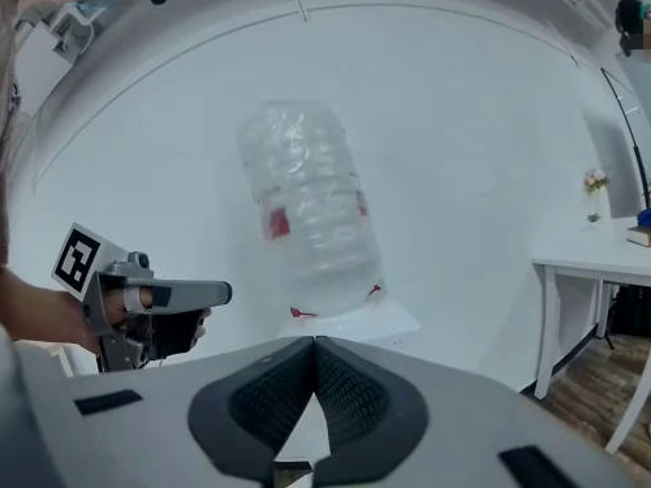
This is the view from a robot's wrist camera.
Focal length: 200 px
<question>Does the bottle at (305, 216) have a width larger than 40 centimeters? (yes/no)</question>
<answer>No</answer>
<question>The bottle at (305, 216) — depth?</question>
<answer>0.373 meters</answer>
